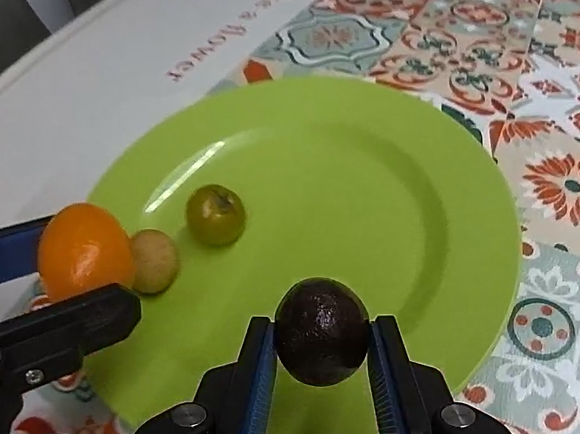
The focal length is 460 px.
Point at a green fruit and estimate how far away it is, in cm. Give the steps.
Pixel: (214, 209)
Opposite edges: (215, 185), (215, 245)
Span in the image = 245 - 185 = 60 px
Actual span ~ 2.8 cm
Depth = focal length * actual span / span in the image = 460 * 2.8 / 60 = 21.5 cm
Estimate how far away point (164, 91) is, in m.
0.329
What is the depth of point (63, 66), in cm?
39.4
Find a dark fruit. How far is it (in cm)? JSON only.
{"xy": [321, 323], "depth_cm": 11.2}
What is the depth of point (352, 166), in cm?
24.4
